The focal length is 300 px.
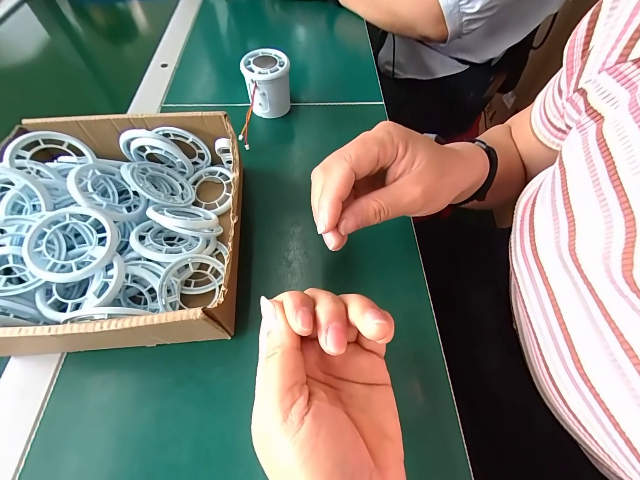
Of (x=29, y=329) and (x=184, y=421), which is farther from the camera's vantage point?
(x=184, y=421)

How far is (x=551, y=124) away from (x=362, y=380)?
0.277 m

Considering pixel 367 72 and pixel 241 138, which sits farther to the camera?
pixel 367 72

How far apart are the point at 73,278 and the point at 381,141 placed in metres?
0.232

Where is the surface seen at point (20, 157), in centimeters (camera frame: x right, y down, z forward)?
(-23.9, -6.6, 23.6)

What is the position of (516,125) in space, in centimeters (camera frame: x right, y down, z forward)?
(22.9, -13.3, 34.5)

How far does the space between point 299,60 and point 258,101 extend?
0.366 metres

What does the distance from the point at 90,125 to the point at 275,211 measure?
0.185 metres

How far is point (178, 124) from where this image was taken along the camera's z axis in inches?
10.87

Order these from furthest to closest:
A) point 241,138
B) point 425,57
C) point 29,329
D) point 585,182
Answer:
1. point 425,57
2. point 241,138
3. point 585,182
4. point 29,329

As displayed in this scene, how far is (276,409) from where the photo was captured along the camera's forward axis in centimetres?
13.5

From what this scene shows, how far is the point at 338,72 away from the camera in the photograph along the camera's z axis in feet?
2.251

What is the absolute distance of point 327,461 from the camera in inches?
4.95

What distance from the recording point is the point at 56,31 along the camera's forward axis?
0.653 meters

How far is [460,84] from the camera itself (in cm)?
64.8

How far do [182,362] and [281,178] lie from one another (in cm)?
22.0

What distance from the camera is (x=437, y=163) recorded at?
0.207 metres

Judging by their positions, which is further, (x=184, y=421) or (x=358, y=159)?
(x=184, y=421)

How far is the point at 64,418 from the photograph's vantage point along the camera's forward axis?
0.785ft

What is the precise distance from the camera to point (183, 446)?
0.205 m

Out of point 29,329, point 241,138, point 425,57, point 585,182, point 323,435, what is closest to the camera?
point 323,435

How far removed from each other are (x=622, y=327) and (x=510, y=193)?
0.719 ft

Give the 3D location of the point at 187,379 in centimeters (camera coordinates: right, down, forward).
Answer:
(-10.1, 10.5, 22.5)
